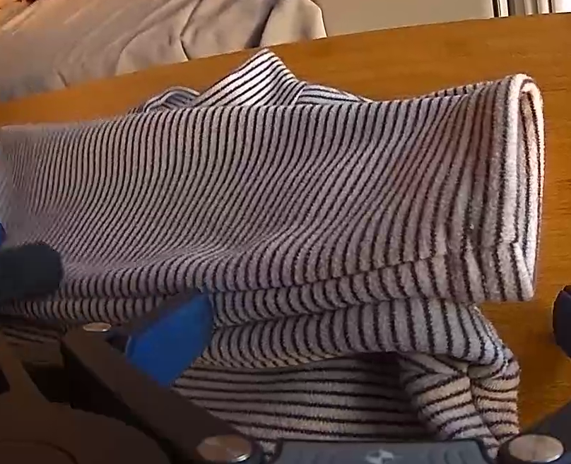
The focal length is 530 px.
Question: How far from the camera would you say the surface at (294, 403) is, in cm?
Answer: 15.1 centimetres

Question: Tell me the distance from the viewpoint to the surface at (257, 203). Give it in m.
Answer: 0.196 metres

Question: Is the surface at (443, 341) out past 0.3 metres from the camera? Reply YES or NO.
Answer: NO

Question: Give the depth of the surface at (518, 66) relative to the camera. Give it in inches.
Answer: 9.5 inches

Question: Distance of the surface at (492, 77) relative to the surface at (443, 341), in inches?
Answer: 6.6 inches

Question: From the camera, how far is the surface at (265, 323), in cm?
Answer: 15.6 centimetres

